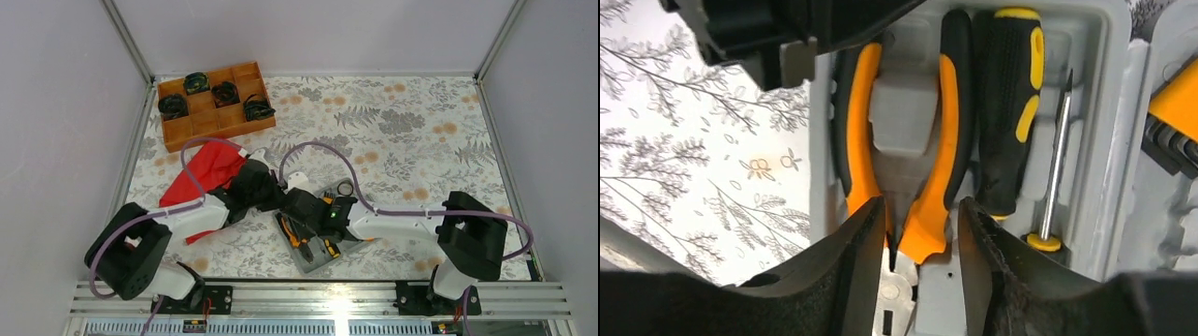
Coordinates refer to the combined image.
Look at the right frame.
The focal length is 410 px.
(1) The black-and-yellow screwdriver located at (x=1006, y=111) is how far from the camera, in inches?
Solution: 6.1 in
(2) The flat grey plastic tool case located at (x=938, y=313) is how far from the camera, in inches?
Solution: 7.4 in
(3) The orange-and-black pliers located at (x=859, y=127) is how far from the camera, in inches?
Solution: 6.6 in
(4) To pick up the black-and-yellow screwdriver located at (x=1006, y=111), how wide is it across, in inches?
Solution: 0.9 in
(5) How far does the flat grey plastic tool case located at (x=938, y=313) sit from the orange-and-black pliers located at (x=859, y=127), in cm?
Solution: 9.3 cm
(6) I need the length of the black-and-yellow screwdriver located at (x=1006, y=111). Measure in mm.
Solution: 82 mm
